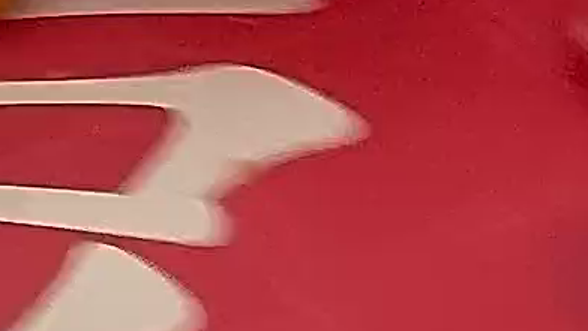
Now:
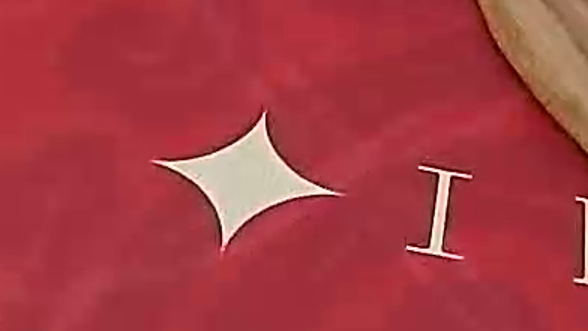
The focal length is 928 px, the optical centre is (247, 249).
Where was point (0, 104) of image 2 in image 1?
out of view
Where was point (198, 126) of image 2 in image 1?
out of view
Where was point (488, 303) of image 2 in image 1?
out of view
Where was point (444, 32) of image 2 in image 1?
out of view
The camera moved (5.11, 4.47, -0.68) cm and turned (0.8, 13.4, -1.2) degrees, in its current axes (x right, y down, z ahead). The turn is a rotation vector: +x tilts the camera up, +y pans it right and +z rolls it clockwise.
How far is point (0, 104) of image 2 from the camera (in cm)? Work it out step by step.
In image 1: out of view, so can't triangulate
Estimated depth ≈ 16.0 cm
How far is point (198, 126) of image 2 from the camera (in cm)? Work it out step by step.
In image 1: out of view, so can't triangulate
Estimated depth ≈ 15.6 cm
